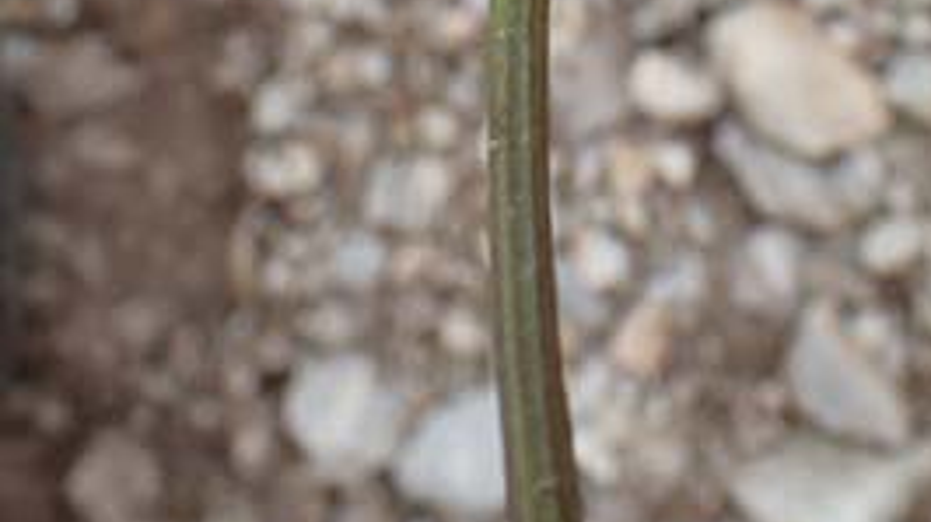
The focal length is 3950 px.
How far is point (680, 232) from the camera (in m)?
0.255
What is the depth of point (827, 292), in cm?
25.1
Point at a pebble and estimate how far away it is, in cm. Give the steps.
Position in the image: (796, 82)
Edges: (719, 19), (866, 141)
Apparent span = √((866 - 719)² + (141 - 19)²) = 191 px
Physical span ≈ 1.2 cm
Depth = focal length × physical span / apparent span = 3950 × 1.2 / 191 = 24.8 cm
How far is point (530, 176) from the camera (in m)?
0.147
